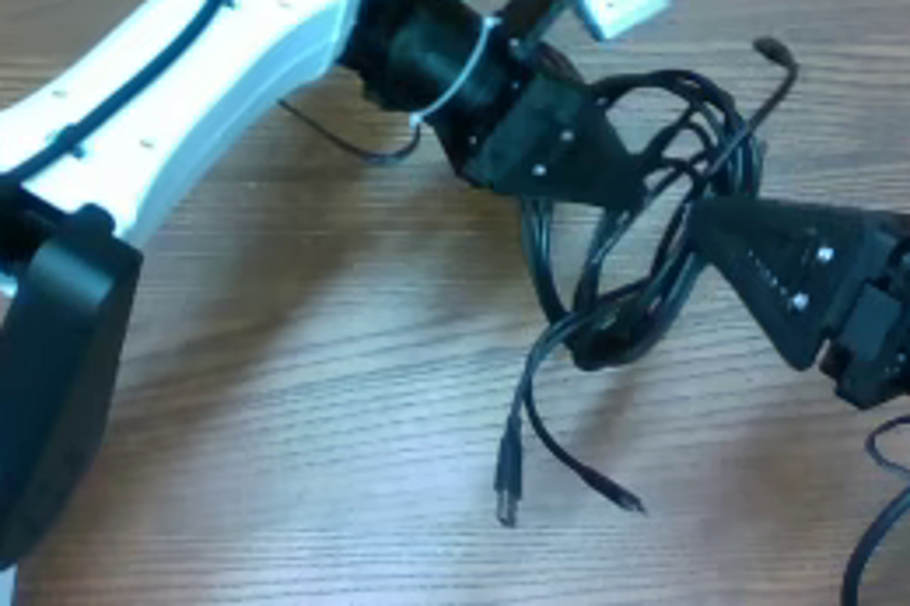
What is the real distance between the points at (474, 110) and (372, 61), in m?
0.052
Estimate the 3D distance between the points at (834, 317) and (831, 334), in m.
0.007
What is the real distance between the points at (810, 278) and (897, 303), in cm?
9.8
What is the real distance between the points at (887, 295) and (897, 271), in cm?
1.0
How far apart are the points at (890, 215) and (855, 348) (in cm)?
7.1
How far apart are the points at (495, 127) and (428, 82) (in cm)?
3.7
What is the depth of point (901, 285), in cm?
59.8
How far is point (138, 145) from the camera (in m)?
0.512
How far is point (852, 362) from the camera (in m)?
0.608
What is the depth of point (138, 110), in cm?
52.1
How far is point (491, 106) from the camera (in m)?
0.722
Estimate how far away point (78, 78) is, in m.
0.527
